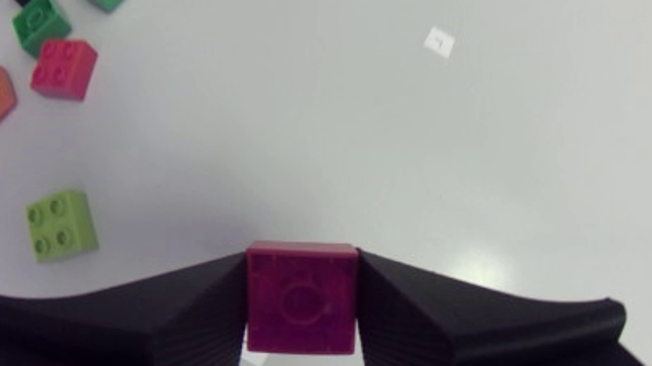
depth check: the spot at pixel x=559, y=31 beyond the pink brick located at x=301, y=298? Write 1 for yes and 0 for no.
1
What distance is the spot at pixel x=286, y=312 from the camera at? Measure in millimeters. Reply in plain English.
Relative to the camera, the spot at pixel x=286, y=312 sits at a depth of 96 mm.
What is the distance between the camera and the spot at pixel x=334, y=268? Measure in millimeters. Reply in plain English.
From the lens, the spot at pixel x=334, y=268 is about 96 mm away.
